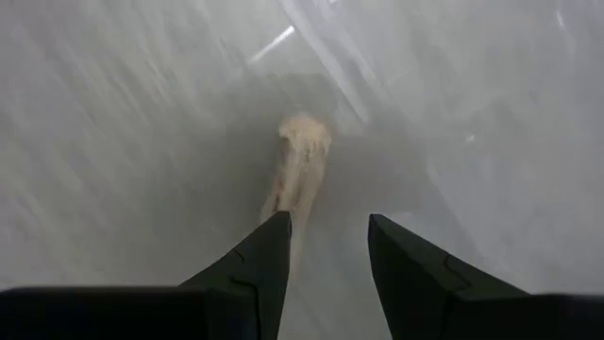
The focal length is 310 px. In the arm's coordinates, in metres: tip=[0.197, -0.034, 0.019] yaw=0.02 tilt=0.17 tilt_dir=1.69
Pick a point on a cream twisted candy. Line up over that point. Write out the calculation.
Cream twisted candy: at (301, 165)
Going straight down, the gripper lands at: (328, 202)
Offset right in the image ≈ -0.012 m
Offset up in the image ≈ 0.017 m
Image right, in the arm's axes = (cos(yaw), sin(yaw)) = (cos(0.02), sin(0.02)) = (1.000, 0.020)
Image up, in the arm's axes = (-sin(yaw), cos(yaw)) = (-0.020, 1.000)
Move = offset right × image right + offset up × image up = -0.012 × (1.000, 0.020) + 0.017 × (-0.020, 1.000) = (-0.012, 0.017) m
New position = tip + move = (0.197, -0.034) + (-0.012, 0.017) = (0.185, -0.017) m
Distance to move = √((-0.012)² + 0.017²) = 0.021 m
Already lined up (within 0.02 m)? 0.021 ≥ 0.02, so no
